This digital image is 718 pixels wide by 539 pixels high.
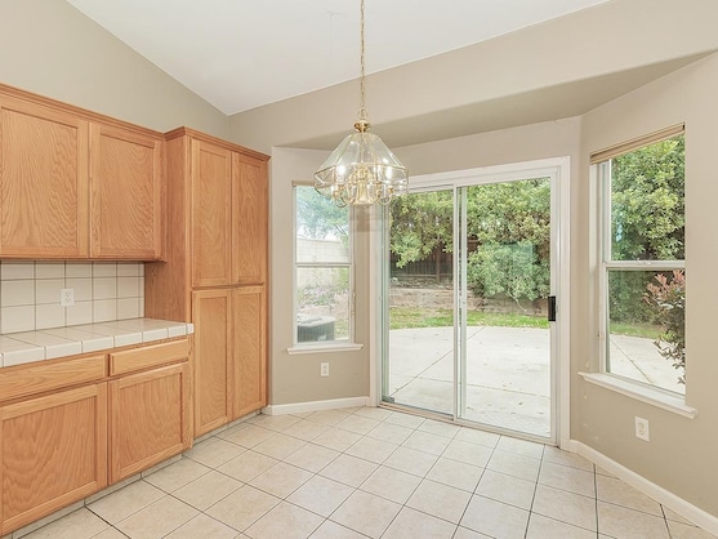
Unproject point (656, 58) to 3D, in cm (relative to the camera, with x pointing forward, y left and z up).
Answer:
(204, -156, 110)

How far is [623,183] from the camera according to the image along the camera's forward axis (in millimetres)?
2603

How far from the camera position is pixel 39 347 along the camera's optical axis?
201 centimetres

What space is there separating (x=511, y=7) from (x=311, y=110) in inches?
65.6

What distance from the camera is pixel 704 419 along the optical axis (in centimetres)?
203

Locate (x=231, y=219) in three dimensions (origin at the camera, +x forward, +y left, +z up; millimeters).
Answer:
(3156, 1032, 401)

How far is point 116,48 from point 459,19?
2455 mm

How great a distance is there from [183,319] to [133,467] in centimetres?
96

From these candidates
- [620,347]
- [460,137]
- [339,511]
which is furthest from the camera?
[460,137]

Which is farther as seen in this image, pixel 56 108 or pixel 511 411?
pixel 511 411

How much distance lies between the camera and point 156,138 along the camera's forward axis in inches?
113

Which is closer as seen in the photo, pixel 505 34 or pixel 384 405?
pixel 505 34

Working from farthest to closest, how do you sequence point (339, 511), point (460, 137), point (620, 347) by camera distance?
1. point (460, 137)
2. point (620, 347)
3. point (339, 511)

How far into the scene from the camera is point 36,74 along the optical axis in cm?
249

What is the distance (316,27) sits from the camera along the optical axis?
102 inches

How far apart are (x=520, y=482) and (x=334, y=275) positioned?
222 centimetres

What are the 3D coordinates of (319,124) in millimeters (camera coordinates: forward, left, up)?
(3256, 334, 1209)

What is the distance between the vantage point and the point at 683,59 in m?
2.02

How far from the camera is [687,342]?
7.00ft

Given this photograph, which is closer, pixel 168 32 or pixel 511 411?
pixel 168 32

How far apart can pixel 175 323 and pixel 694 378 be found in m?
3.20

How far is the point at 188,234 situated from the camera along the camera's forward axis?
2.81 meters

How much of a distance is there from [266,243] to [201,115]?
1.30 m
